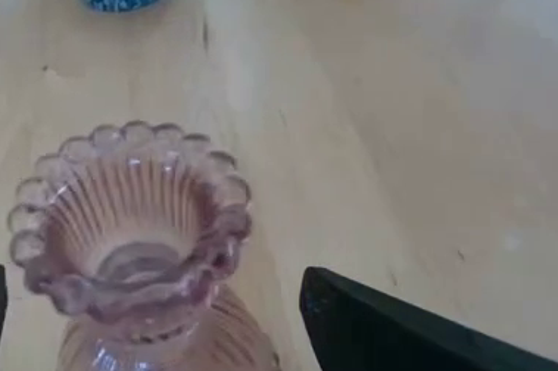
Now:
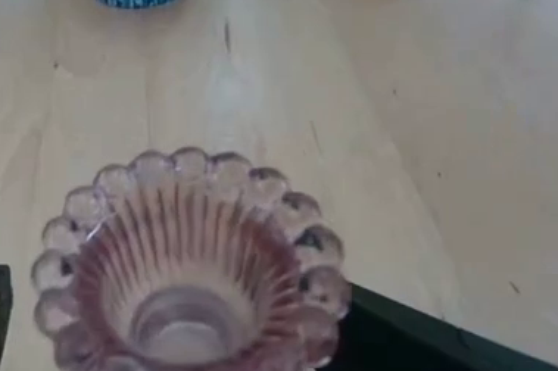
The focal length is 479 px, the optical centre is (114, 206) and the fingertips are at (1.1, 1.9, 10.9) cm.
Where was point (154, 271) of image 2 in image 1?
[115, 228]
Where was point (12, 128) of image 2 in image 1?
[5, 127]
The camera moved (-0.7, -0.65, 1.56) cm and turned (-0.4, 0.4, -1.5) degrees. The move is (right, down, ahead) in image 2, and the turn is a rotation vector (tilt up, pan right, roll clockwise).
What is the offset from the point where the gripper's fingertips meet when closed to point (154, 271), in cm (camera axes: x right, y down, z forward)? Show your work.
In image 1: (115, 228)
Lens distortion: small
With the camera's turn undone = (115, 228) rotated by (0.4, -0.4, 1.5) degrees = (111, 225)
Disparity in y = 225 - 271 = -46 px
Pixels from centre = 225 - 206 = 19 px
Depth = (focal length · move down - pixels from centre · move ahead) / disparity = (479 · (-0.65) - 19 · 1.56) / (-46) = (-311.35 - 29.64) / (-46) = -340.99 / (-46) = 7.4 cm
Right of the camera = (x - centre x) · depth / focal length = (154 - 114) · 7.4 / 479 = 0.6 cm
Down from the camera = (y - centre y) · depth / focal length = (271 - 206) · 7.4 / 479 = 1.0 cm
From the fingertips = (right, down, depth) - fingertips = (0.6, 1.0, 7.4) - (1.1, 1.9, 10.9) = (-0.5, -0.9, -3.5) cm
If I closed now, would that point be between the fingertips? no
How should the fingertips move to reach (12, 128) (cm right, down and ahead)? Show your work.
In image 1: (5, 127)
Lens distortion: small
With the camera's turn undone = (5, 127) rotated by (0.4, -0.4, 1.5) degrees = (4, 121)
Disparity in x = 4 - 12 = -8 px, too small to triangulate
Depth ≈ 21.8 cm
Right of the camera = (x - centre x) · depth / focal length = (12 - 114) · 21.8 / 479 = -4.6 cm
Down from the camera = (y - centre y) · depth / focal length = (128 - 206) · 21.8 / 479 = -3.5 cm
From the fingertips = (right, down, depth) - fingertips = (-4.6, -3.5, 21.8) - (1.1, 1.9, 10.9) = (-5.7, -5.4, 10.9) cm
If I closed now, would that point be between the fingertips? no
